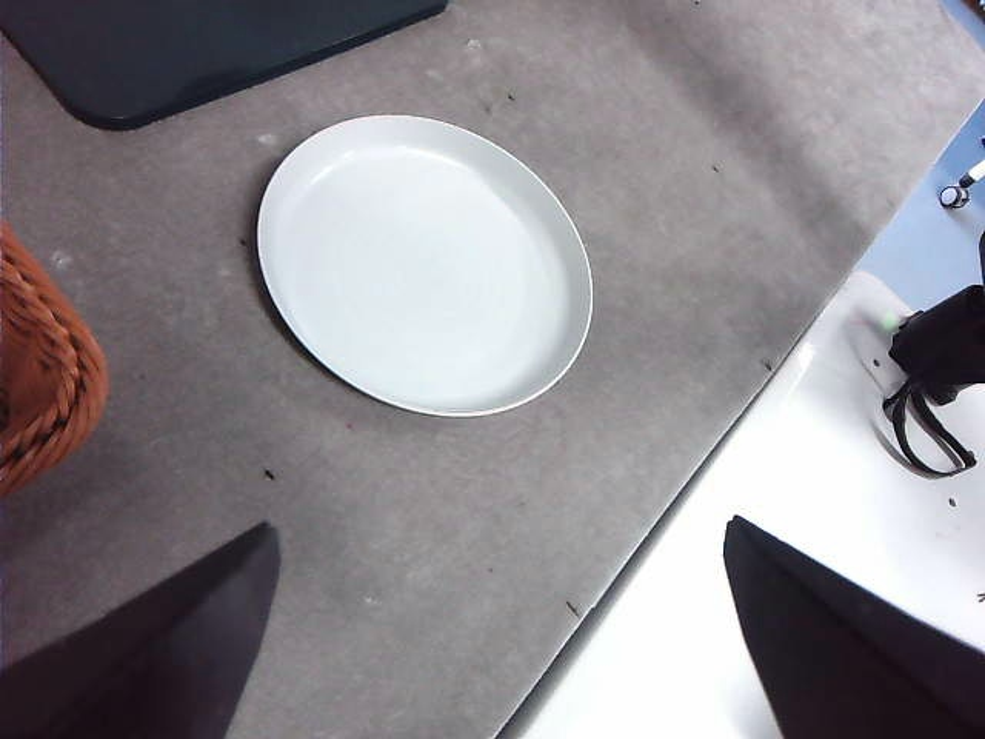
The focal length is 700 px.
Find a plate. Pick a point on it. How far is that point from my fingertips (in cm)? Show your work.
Where the fingertips would meet: pixel (509, 538), depth ≈ 12.3 cm
Plate: pixel (424, 262), depth ≈ 39.2 cm
Forward = object depth − fingertip depth = 39.2 − 12.3 = 26.9 cm
Right of the fingertips ≈ -4.6 cm
Down from the fingertips ≈ -9.0 cm
Straight-line distance = √(forward² + right² + down²) = √(26.9² + (-4.6)² + (-9.0)²) = 28.7 cm
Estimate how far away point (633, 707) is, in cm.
33.9
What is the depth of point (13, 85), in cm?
34.5
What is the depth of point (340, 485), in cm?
32.8
